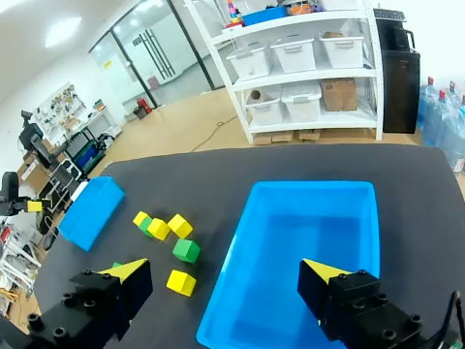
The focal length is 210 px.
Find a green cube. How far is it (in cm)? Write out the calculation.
Position in the image: (185, 250)
Endpoints: (175, 244), (198, 256)
Size in pixels = sqrt((198 - 175)^2 + (256 - 244)^2) = 26 px
Actual size: about 4.2 cm
Distance = focal length * actual size / size in pixels = 210 * 4.2 / 26 = 33.9 cm
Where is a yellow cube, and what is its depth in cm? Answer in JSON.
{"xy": [181, 282], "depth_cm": 27.7}
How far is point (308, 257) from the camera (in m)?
0.26
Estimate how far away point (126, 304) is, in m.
0.07
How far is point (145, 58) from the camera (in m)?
3.04
